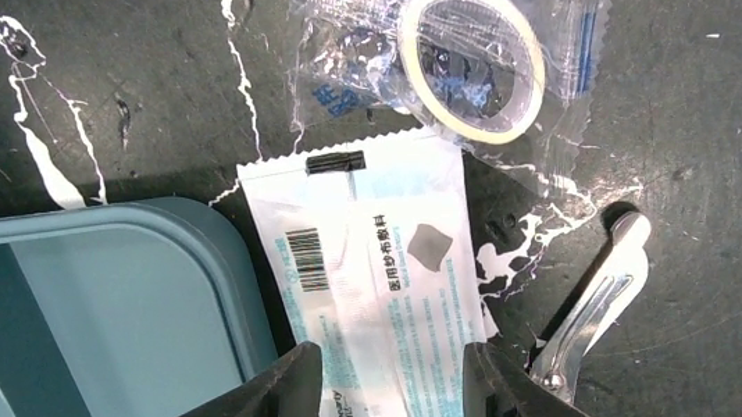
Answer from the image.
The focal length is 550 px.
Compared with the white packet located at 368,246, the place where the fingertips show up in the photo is lower.
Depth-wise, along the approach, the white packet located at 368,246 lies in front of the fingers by 1 inch.
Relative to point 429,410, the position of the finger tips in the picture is higher.
